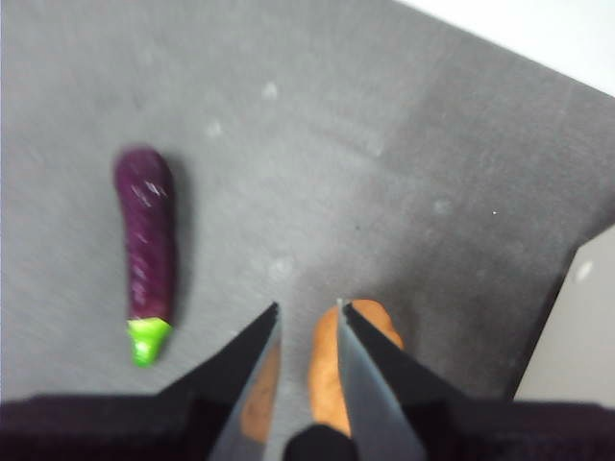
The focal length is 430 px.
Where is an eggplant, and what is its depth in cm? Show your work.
Location: (141, 173)
Endpoints: (140, 146), (159, 349)
Span in pixels = sqrt((159 - 140)**2 + (349 - 146)**2) = 204 px
True span ~ 15.8 cm
Distance from the camera = focal length * true span / span in pixels = 430 * 15.8 / 204 = 33.3 cm
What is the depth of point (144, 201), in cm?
32.1
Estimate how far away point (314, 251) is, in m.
0.355
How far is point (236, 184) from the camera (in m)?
0.377
